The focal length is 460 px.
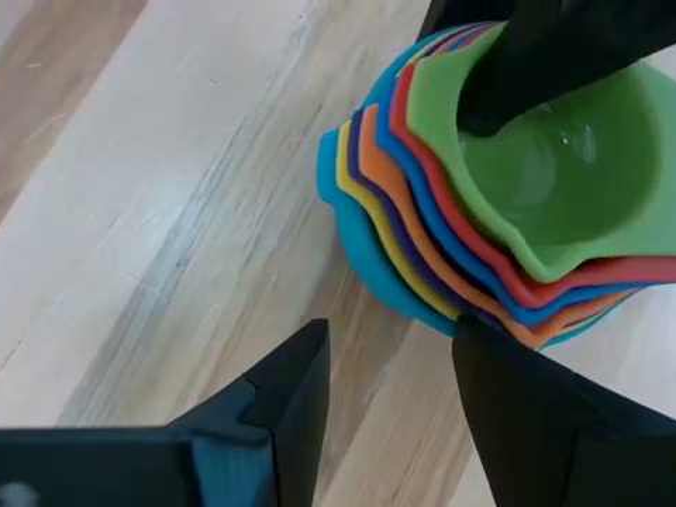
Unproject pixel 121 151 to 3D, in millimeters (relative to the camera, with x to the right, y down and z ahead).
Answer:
(-72, -34, 154)

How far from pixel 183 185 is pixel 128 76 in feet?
0.135

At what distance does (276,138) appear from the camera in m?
0.165

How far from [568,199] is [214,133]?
116 mm

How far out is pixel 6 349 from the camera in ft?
0.466

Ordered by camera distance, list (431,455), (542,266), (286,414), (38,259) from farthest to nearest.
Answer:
1. (431,455)
2. (38,259)
3. (542,266)
4. (286,414)

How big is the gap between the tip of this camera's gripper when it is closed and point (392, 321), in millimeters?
59

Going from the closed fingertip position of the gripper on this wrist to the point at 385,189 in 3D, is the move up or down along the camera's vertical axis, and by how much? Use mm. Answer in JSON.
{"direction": "up", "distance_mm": 37}

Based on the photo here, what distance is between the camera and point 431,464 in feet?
0.544

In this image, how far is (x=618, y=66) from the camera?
0.098 metres

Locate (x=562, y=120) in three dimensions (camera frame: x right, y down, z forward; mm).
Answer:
(63, -37, 127)

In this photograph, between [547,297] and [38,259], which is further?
[38,259]

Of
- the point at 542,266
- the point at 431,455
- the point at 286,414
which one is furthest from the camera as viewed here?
the point at 431,455

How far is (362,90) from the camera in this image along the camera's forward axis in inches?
6.84

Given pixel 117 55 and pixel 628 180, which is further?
pixel 117 55

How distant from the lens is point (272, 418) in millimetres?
61

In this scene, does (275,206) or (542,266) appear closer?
(542,266)

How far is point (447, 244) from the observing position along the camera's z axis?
118mm

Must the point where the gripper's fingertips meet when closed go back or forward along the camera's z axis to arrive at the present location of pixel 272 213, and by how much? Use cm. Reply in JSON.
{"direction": "forward", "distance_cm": 5.3}

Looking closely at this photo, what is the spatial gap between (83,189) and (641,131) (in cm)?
16.5

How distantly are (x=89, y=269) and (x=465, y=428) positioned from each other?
0.144 metres

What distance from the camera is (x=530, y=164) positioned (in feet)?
0.424

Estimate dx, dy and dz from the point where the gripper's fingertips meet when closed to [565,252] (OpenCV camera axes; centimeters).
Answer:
(4.4, -2.1, 0.3)

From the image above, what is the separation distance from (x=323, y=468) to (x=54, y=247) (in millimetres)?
116

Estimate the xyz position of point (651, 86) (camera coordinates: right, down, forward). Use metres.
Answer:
(0.079, -0.042, 0.112)

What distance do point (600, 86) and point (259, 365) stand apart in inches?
4.34

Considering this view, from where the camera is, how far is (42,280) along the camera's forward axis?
146 mm
